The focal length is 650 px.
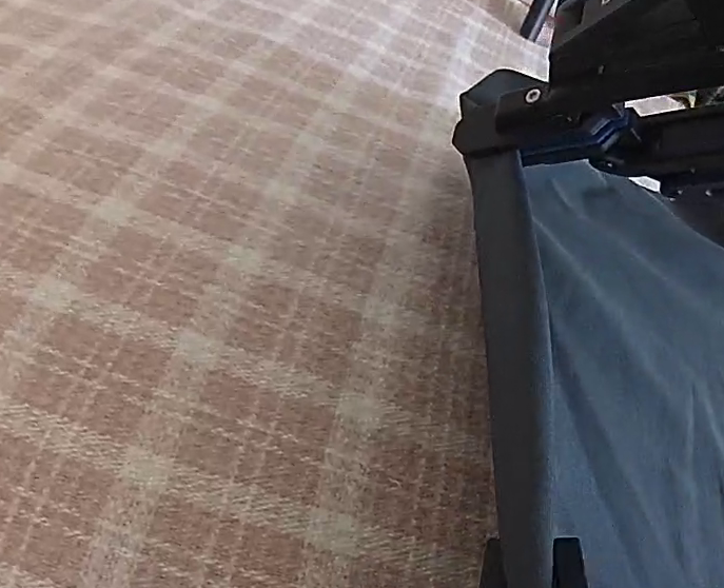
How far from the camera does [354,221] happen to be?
23.6cm

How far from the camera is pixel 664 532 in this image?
166 millimetres

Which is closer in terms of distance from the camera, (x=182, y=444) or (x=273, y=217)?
(x=182, y=444)

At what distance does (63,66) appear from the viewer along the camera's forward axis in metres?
0.246

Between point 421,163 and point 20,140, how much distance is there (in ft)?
0.545

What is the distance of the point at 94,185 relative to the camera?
205 mm

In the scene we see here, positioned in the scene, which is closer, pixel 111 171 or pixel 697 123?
pixel 697 123

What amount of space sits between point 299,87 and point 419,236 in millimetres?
101

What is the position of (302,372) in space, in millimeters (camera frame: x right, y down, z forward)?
(-17, 21, 181)

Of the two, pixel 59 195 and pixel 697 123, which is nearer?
pixel 697 123

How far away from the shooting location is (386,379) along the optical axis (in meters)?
0.189

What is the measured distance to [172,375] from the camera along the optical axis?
16.7cm

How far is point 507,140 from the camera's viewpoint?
192 mm

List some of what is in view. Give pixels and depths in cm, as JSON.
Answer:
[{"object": "blue-grey pants", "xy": [712, 449], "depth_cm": 19.4}]

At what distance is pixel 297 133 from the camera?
10.34 inches

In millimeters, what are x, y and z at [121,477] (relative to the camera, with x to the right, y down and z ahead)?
(-59, 40, 143)

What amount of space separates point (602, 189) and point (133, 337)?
0.646 ft

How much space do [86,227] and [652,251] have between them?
0.714ft
